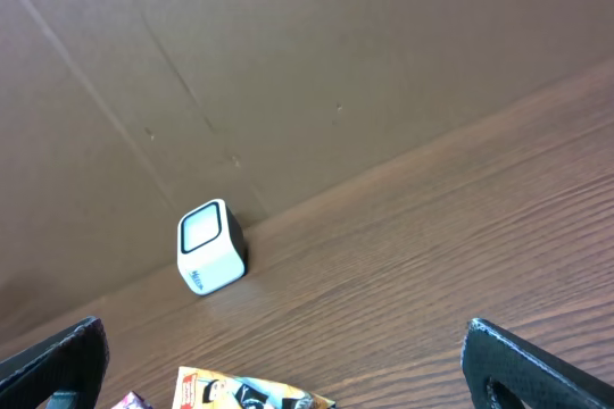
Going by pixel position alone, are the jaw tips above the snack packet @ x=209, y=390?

Yes.

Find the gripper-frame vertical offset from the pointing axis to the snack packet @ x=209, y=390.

177 mm down.

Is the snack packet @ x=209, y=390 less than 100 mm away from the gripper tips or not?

No.

